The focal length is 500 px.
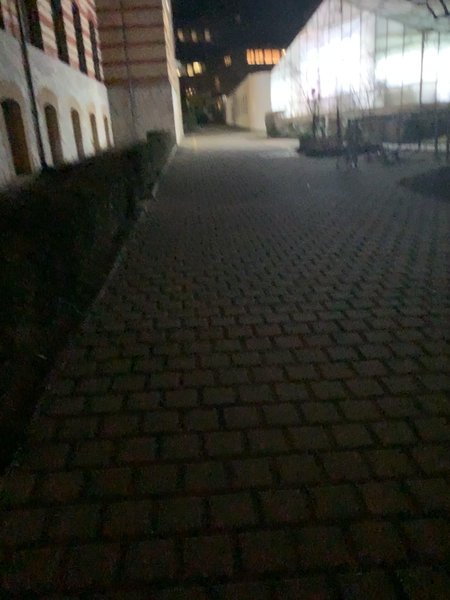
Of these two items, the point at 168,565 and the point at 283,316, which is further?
the point at 283,316

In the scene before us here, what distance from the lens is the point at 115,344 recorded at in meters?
3.29

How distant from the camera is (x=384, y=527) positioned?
179 cm

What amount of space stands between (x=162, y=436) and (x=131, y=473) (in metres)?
0.27

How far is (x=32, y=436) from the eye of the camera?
2.36 meters

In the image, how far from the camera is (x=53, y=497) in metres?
1.99

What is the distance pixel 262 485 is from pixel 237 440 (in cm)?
31

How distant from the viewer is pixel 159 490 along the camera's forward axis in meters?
2.00

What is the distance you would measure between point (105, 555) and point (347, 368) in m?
1.69

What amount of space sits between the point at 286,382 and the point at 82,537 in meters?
1.35

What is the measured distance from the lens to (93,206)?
192 inches

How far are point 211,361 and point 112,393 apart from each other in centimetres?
63

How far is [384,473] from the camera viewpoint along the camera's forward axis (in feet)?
6.74

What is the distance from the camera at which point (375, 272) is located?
4.49 m

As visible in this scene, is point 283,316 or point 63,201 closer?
point 283,316

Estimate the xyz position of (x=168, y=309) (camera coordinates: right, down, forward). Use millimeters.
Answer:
(-432, 125, 3873)

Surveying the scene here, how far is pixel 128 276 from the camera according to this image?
4711mm

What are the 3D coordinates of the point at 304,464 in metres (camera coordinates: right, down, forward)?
(0.35, 0.73, 2.12)

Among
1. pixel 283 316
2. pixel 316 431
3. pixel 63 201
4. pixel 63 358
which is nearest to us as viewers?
pixel 316 431

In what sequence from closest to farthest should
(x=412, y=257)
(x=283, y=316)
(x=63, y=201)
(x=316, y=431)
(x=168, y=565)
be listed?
(x=168, y=565) < (x=316, y=431) < (x=283, y=316) < (x=63, y=201) < (x=412, y=257)

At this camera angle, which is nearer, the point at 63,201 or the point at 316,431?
the point at 316,431

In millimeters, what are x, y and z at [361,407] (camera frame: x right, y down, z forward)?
(690, 577, 2498)

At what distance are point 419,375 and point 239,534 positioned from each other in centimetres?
149
